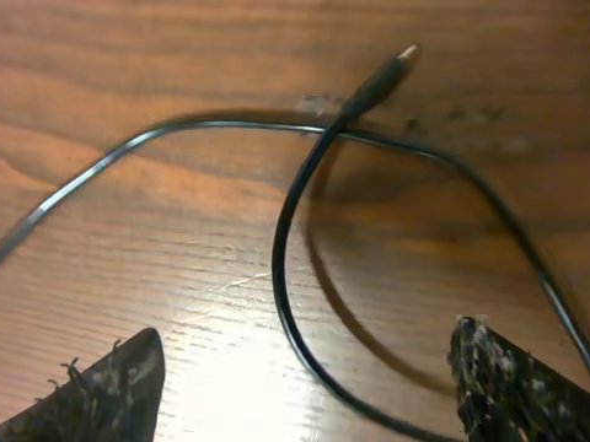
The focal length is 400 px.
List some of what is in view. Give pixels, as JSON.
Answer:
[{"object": "black cable", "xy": [279, 284]}]

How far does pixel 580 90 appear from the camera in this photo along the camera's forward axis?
0.132 meters

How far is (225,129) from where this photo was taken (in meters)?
0.159

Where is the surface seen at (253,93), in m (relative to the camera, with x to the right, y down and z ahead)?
(-0.016, -0.050, 0.155)

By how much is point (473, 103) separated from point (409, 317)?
0.081 m

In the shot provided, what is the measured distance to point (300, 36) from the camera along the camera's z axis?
0.493 ft

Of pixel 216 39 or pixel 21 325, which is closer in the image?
pixel 216 39

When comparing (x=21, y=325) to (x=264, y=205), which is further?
(x=21, y=325)

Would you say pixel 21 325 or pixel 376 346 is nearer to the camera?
pixel 376 346

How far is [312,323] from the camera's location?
6.16 inches

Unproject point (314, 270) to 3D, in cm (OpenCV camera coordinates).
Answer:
(0.7, 1.9, 15.5)

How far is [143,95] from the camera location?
16.5cm

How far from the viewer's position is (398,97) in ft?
0.474

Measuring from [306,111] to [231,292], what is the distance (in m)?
0.078

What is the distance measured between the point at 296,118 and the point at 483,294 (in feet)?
0.310

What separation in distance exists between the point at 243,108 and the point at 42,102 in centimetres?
9.3

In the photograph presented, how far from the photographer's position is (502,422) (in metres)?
0.073

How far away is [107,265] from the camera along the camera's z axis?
17.3 centimetres
